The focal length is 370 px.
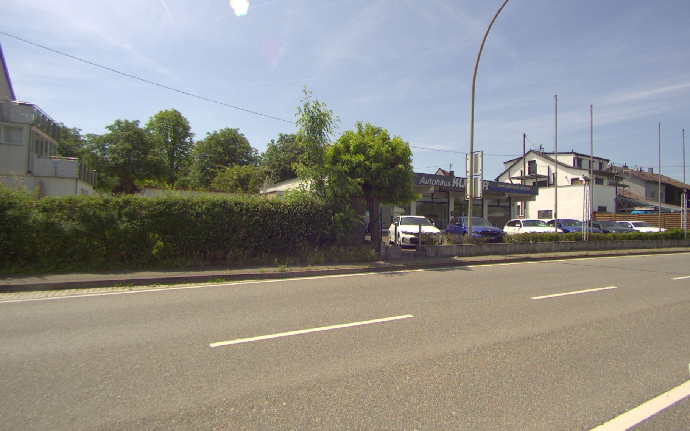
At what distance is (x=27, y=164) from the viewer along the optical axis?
868 inches

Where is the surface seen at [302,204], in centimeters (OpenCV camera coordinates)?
(-124, -30, 1090)

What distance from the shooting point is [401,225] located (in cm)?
1573

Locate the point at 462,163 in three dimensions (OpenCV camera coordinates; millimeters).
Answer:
(4825, -2070, 15297)

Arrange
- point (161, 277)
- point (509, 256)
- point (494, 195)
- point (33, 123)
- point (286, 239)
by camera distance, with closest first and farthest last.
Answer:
point (161, 277) → point (286, 239) → point (509, 256) → point (33, 123) → point (494, 195)

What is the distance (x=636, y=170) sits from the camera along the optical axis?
60.1 meters

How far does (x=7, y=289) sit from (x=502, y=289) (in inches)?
382

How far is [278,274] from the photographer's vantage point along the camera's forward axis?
907 cm

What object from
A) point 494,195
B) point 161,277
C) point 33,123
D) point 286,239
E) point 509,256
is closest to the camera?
point 161,277

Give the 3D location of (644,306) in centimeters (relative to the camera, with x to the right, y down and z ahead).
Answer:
(520, 152, 645)

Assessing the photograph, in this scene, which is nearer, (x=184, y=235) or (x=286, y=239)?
(x=184, y=235)

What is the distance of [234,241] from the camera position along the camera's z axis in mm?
10659

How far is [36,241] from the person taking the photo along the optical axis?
28.3 ft

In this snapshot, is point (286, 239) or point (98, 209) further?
point (286, 239)

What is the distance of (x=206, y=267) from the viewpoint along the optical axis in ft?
29.8

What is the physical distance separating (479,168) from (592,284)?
702 cm

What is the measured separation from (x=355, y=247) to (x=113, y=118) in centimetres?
3852

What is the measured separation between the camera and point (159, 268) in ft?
29.3

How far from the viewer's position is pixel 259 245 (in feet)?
34.8

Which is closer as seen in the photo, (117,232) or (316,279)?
(316,279)

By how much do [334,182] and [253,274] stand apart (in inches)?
161

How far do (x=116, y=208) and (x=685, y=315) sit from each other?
38.9ft

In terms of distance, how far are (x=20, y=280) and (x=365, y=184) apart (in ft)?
31.1
